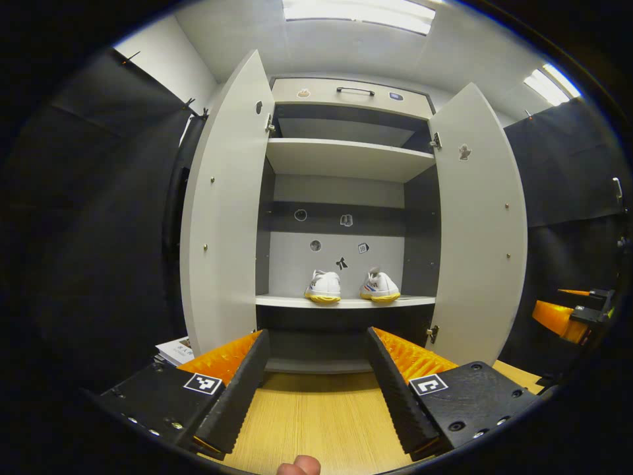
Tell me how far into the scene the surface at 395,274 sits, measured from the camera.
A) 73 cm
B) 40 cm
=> A) 73 cm
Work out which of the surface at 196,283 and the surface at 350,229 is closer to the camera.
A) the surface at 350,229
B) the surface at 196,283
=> B) the surface at 196,283
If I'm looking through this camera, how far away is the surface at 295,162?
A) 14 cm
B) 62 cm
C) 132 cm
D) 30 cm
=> B) 62 cm
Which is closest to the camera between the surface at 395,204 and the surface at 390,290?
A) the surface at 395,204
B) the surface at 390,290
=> B) the surface at 390,290
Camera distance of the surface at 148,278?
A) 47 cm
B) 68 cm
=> B) 68 cm
